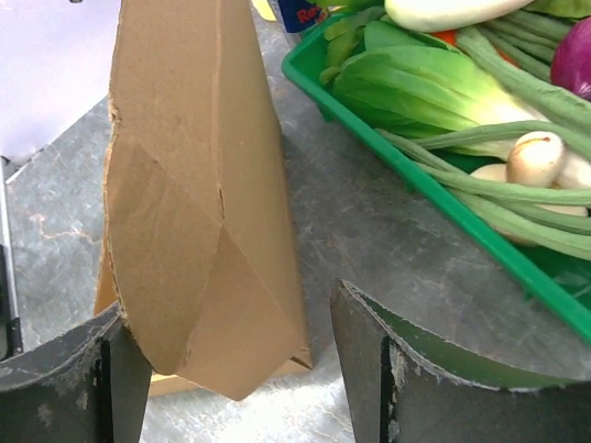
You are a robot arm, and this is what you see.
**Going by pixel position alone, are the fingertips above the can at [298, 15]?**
No

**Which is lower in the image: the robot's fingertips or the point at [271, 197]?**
The robot's fingertips

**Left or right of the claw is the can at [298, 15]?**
Right

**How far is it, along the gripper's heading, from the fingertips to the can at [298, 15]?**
Roughly 0.36 meters

